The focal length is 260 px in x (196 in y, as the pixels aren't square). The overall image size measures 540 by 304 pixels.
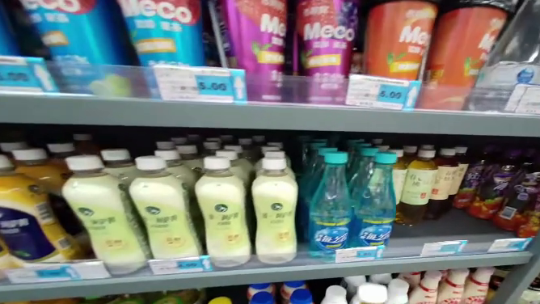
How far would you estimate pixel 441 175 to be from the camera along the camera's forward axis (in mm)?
477

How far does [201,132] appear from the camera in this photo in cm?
67.1

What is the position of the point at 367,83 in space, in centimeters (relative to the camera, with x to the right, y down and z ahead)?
(10.2, -9.0, 28.5)

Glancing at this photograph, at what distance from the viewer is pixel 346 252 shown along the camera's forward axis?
0.351m

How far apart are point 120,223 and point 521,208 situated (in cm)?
71.4

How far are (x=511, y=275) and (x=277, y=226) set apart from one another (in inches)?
20.08

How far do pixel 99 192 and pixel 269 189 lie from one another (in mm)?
202

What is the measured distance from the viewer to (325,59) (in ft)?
1.088

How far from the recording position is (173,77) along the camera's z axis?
0.963 ft

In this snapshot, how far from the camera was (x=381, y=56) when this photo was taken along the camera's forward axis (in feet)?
1.066

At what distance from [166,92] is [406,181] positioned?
42.4cm

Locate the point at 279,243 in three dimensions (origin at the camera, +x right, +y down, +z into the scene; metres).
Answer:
(0.011, 0.177, 0.351)

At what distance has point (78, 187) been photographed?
346 mm

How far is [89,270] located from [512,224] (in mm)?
756

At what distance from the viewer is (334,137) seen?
1.938 feet

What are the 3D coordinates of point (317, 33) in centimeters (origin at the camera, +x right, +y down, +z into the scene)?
(5.6, -16.2, 32.6)

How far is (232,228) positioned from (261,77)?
251 millimetres

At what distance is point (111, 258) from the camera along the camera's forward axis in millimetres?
357
